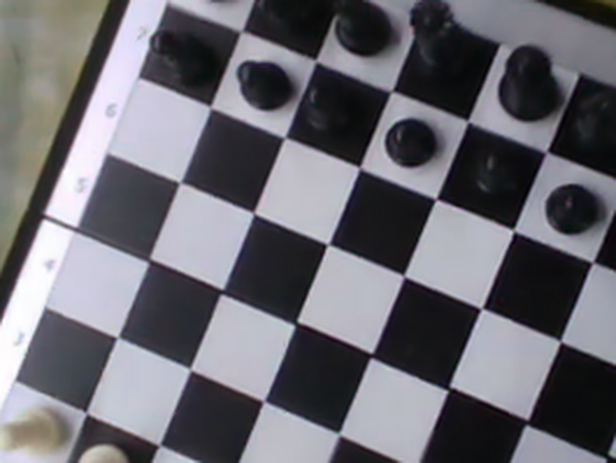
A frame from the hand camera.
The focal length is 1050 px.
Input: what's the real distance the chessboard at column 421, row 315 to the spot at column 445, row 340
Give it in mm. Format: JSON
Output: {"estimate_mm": 9}
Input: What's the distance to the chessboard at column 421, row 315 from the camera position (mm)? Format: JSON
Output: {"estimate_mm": 275}
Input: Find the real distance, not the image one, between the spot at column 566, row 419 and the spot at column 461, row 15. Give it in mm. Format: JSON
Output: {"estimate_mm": 110}
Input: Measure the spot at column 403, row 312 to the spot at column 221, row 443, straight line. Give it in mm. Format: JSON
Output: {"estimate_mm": 60}
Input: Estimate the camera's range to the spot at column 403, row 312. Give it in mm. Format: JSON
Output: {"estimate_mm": 276}
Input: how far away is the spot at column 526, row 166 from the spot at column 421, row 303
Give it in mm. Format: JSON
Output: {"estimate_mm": 45}
